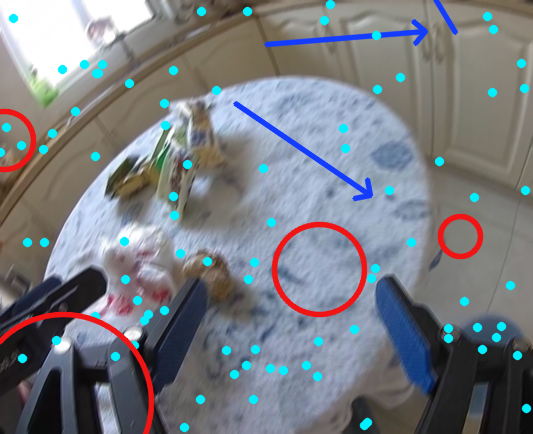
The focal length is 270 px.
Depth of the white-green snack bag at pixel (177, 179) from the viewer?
0.252 m.

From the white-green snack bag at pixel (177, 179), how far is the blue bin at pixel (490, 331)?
0.719 m.

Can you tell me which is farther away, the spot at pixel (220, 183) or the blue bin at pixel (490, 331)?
The blue bin at pixel (490, 331).

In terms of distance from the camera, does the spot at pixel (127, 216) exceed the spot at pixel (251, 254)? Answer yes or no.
Yes.

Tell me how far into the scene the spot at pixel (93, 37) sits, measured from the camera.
0.887 m.

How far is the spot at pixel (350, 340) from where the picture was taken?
0.136 m.

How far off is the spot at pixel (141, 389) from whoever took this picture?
0.052 m.

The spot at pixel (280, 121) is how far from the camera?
0.313 m.

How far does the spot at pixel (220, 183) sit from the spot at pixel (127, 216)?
0.141 m.

